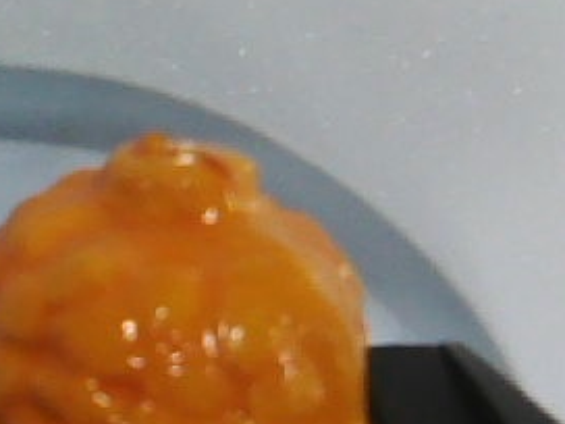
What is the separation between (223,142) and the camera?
0.16 m

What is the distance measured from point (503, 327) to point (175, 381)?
0.09 meters

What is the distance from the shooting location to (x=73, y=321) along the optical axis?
89 mm

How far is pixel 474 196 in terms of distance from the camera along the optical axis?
16.6 centimetres

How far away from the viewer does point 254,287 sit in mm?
95

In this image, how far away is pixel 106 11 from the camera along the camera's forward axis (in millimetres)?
152

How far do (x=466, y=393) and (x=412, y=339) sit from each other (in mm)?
58

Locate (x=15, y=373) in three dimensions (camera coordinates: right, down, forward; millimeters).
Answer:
(-24, 15, 91)

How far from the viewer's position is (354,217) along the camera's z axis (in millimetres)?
162

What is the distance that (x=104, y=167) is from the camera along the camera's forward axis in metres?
0.10

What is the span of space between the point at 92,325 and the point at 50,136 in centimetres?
6.9

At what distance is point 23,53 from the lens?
0.15 meters

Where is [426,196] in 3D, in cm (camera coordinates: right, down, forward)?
(2.2, -0.3, 16.5)

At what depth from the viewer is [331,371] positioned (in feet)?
0.32

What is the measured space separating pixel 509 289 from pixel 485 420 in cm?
6.8

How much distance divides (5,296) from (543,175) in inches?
3.96

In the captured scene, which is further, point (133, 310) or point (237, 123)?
point (237, 123)

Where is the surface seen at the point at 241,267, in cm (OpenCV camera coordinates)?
(-0.4, 0.5, 9.5)

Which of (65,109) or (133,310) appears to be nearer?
(133,310)

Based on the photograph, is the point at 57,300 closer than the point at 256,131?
Yes
